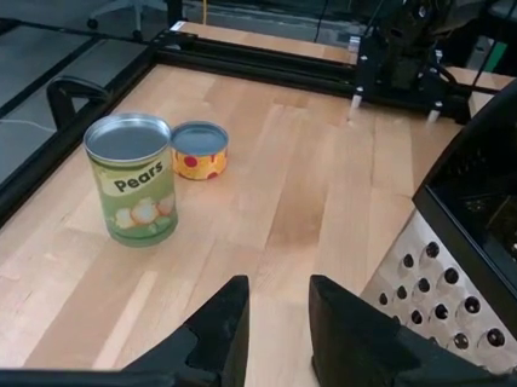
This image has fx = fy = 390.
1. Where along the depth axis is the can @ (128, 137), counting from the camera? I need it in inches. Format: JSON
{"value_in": 12}
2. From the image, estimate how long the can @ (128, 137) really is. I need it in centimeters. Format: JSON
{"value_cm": 11}
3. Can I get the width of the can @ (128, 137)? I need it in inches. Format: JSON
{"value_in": 2}
